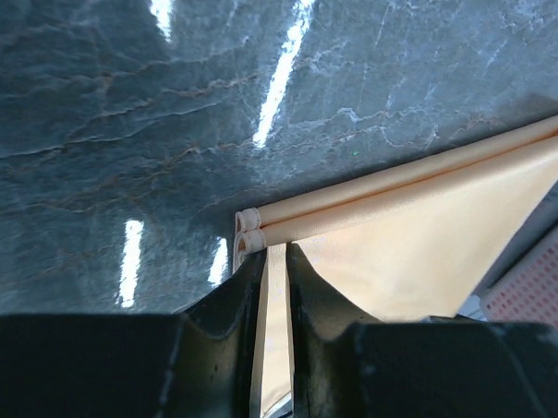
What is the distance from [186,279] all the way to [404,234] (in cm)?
12.6

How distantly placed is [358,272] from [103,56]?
0.178 metres

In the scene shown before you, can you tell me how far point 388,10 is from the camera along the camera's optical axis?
0.348 ft

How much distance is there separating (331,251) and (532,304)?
0.473 metres

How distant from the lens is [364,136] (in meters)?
0.141

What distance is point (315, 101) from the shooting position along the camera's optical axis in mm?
115

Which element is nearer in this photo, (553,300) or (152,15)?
(152,15)

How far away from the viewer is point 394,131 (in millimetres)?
149

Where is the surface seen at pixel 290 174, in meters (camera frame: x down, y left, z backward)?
(-0.013, -0.004, -0.134)

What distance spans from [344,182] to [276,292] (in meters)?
0.067

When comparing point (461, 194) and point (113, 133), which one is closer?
point (113, 133)

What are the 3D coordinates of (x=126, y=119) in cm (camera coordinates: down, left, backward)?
(-2.2, 3.7, -8.8)

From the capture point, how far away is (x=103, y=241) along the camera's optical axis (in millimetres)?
110

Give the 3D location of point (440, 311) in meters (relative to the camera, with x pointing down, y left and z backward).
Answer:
(0.112, -0.175, -0.392)

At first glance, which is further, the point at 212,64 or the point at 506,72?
the point at 506,72

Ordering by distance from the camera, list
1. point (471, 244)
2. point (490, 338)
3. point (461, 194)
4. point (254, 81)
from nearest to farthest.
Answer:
point (490, 338) → point (254, 81) → point (461, 194) → point (471, 244)

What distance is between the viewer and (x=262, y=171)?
0.125m

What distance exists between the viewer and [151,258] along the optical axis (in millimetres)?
126

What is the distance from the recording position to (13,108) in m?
0.074

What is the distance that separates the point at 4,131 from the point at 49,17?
2.6cm

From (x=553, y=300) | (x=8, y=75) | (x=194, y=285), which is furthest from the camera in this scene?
(x=553, y=300)

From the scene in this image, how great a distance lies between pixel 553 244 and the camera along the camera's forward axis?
0.484m

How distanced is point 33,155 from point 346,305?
0.081 metres
